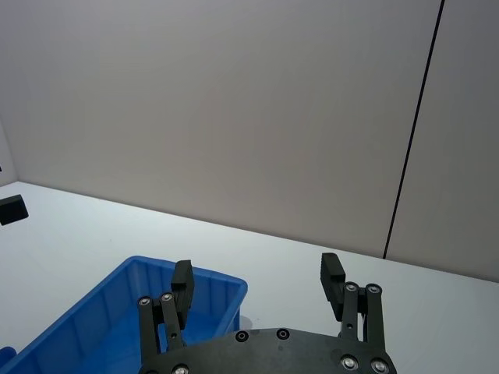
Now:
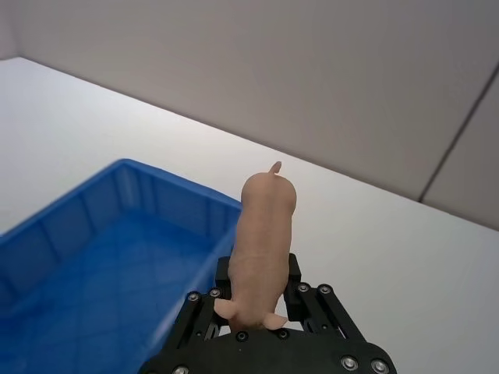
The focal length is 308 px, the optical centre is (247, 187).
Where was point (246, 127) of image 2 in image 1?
[229, 217]
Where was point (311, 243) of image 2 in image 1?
[301, 307]
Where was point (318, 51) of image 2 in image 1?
[279, 152]
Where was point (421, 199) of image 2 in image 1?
[385, 256]
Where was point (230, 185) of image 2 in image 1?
[223, 268]
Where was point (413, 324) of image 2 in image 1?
[398, 362]
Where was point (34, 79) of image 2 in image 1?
[35, 199]
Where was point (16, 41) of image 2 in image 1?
[18, 169]
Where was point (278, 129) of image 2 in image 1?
[257, 215]
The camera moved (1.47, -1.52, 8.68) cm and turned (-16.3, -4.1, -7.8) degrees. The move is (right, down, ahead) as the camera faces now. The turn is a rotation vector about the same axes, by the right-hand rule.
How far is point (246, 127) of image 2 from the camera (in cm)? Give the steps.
Same point in image 1: (229, 217)
Lens distortion: small
Corrected for the turn = (229, 217) rotated by (16.3, 4.1, 7.8) degrees = (253, 128)
Disparity in x = 253 - 246 = 7 px, too small to triangulate
Depth by eye: about 56.2 cm
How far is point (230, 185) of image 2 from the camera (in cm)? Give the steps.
Same point in image 1: (223, 268)
Lens distortion: small
Corrected for the turn = (223, 268) rotated by (16.3, 4.1, 7.8) degrees = (241, 176)
Disparity in x = 241 - 230 = 11 px
Pixels from centre = 241 - 247 = -6 px
Depth = (focal length * move right - pixels from centre * move ahead) / disparity = (308 * 1.47 - (-6) * 8.68) / 11 = (452.76 - (-52.08)) / 11 = 504.84 / 11 = 45.9 cm
